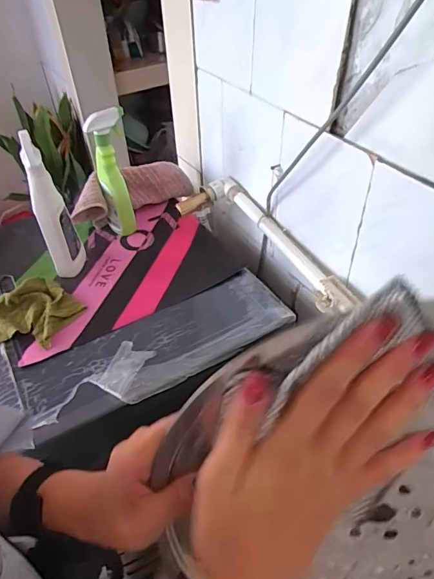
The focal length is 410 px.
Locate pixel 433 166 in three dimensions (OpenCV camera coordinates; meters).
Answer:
(0.252, -0.143, 0.489)

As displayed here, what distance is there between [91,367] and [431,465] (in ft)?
1.723

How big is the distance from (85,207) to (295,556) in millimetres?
722

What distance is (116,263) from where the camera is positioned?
834 millimetres

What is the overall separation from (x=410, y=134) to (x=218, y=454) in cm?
45.2

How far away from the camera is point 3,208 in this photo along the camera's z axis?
6.079 feet

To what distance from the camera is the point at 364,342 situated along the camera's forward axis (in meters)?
0.202

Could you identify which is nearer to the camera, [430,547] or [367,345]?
[367,345]

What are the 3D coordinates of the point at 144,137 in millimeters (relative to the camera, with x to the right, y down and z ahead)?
(-356, -738, 2048)

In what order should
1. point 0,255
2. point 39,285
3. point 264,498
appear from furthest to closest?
point 0,255 > point 39,285 > point 264,498

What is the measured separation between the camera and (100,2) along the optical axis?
1491 millimetres

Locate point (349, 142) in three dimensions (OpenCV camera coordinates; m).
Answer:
(0.183, -0.200, 0.578)

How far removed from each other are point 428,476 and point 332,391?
0.103m

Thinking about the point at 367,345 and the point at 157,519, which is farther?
the point at 157,519

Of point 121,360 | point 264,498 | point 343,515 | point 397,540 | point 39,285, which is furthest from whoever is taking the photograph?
point 39,285

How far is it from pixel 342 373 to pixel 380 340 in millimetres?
25

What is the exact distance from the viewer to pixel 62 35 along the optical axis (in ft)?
5.488

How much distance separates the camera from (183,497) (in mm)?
245

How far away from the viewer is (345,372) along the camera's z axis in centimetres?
20.6

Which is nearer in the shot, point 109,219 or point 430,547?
point 430,547

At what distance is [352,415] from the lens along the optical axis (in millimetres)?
212

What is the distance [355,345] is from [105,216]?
768 mm

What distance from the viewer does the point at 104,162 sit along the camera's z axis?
0.807 metres
